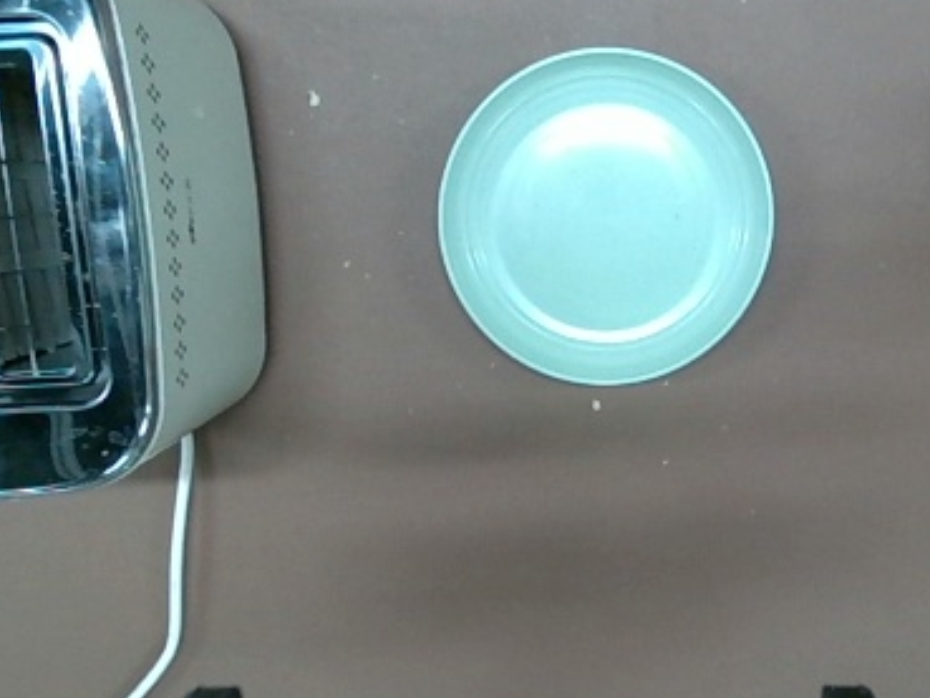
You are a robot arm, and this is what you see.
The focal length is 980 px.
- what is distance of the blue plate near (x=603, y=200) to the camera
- 59.0 cm.
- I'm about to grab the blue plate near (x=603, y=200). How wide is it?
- 19.7 cm.
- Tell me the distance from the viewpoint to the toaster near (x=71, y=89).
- 40.4 cm.
